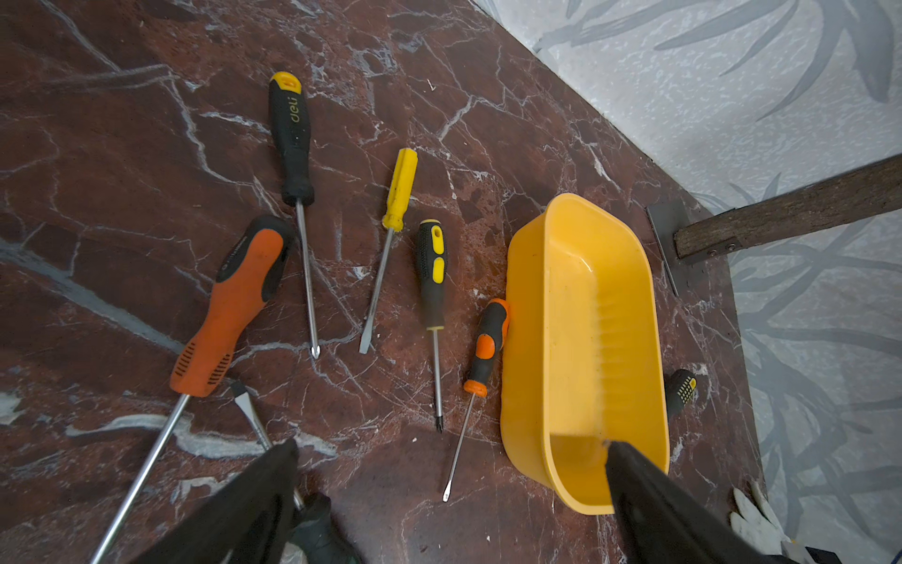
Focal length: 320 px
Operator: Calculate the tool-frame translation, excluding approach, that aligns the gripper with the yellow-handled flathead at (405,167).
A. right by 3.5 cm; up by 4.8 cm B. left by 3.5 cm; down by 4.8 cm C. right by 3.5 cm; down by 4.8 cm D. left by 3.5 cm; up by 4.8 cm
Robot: D
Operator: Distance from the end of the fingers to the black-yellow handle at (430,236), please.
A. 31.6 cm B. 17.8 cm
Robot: B
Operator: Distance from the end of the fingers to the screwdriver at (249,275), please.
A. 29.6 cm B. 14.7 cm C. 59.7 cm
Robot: B
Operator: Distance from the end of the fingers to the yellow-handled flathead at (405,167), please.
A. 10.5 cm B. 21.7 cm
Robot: B
